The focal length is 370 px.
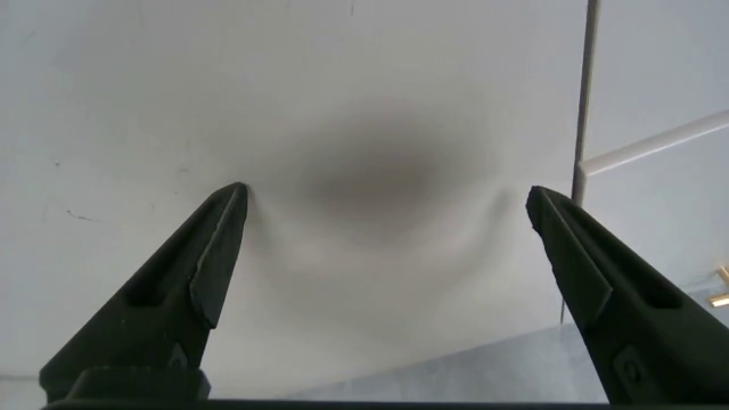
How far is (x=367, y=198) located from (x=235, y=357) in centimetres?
18.1

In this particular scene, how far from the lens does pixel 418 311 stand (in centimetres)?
24.9

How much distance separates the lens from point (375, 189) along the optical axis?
0.458 ft

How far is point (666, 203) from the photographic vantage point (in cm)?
18.9

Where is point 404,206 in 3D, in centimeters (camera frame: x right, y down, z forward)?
(1.6, 0.1, 14.9)

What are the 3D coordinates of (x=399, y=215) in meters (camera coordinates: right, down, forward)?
(0.014, 0.005, 0.154)

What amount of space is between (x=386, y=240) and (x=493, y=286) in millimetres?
111

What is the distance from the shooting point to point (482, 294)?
0.817 feet

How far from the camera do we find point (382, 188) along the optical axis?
13.9 centimetres

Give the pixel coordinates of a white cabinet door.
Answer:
(376,125)

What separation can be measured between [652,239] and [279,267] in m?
0.213

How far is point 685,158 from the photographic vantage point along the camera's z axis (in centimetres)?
16.0

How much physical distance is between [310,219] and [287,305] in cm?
7.7

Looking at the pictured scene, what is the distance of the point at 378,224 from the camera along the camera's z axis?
15.7 centimetres

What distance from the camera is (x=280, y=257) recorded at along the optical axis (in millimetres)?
166
